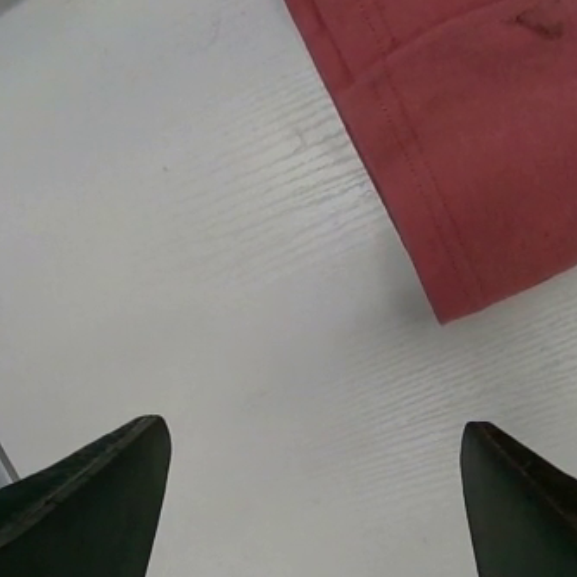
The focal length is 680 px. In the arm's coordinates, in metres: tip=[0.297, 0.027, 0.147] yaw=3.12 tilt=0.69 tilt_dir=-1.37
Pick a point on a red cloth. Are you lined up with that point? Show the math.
Red cloth: at (550, 94)
Spot straight below the gripper: (383, 329)
Error right in the picture ≈ 0.059 m
Error up in the picture ≈ 0.089 m
Picture right, in the arm's axes = (cos(yaw), sin(yaw)) = (cos(3.12), sin(3.12)) = (-1.000, 0.022)
Picture up, in the arm's axes = (-sin(yaw), cos(yaw)) = (-0.022, -1.000)
Move = error right × picture right + error up × picture up = 0.059 × (-1.000, 0.022) + 0.089 × (-0.022, -1.000) = (-0.061, -0.088) m
New position = tip + move = (0.297, 0.027) + (-0.061, -0.088) = (0.236, -0.061) m
Length of the move = √((-0.061)² + (-0.088)²) = 0.107 m
Lined up (within 0.02 m)? 0.107 ≥ 0.02, so no
